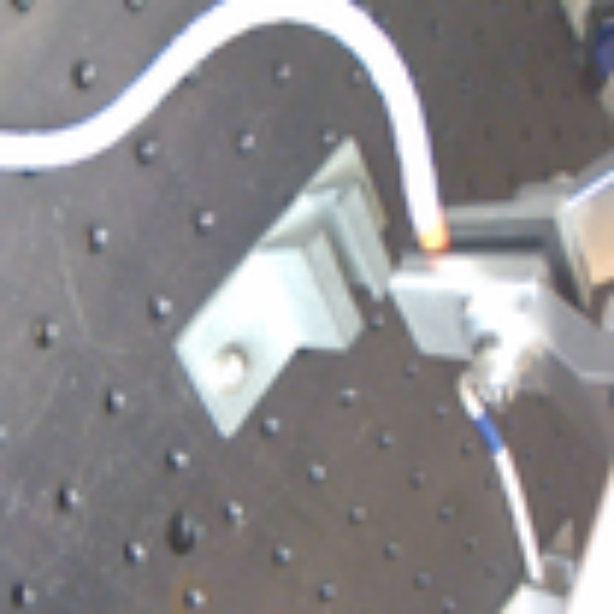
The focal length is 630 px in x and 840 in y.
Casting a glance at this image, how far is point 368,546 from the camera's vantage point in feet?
0.774

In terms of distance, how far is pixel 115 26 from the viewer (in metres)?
0.167

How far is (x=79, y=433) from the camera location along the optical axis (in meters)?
0.165

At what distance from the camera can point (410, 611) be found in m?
0.253

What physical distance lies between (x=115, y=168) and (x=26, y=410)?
56mm

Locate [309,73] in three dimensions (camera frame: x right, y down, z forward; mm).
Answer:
(1, -61, 212)

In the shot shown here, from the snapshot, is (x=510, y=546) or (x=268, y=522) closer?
(x=268, y=522)

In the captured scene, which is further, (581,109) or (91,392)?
(581,109)

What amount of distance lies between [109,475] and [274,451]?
5.8 centimetres

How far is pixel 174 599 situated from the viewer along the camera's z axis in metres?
0.184

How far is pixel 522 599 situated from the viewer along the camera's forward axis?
306 millimetres

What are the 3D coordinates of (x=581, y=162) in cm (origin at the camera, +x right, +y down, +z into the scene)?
(16.0, -6.2, 34.0)

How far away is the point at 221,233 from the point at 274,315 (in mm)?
27

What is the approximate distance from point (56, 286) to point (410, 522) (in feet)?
0.522

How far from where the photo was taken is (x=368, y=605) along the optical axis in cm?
23.7

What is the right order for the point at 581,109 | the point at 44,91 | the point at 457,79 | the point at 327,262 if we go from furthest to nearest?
the point at 581,109
the point at 457,79
the point at 327,262
the point at 44,91

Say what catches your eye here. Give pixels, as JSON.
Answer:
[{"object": "cable", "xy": [280, 2]}]

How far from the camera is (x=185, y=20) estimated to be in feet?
0.595
